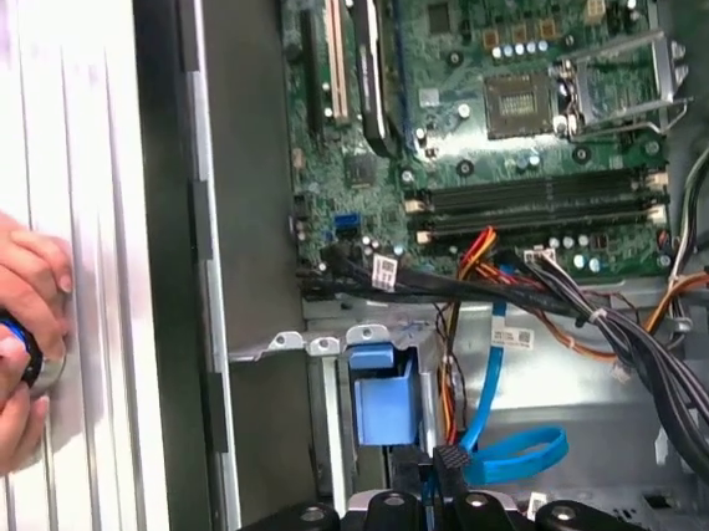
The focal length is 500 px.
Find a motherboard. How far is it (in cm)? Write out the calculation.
Position in the image: (460, 105)
Edges: (289, 128), (662, 128)
Size in the image = 662 − 289 = 373 px
Real size ≈ 24.2 cm
Distance = focal length × real size ÷ size in the image = 500 × 24.2 ÷ 373 = 32.4 cm
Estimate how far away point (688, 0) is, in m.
0.274
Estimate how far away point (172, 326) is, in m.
0.190
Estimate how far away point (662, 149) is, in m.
0.308
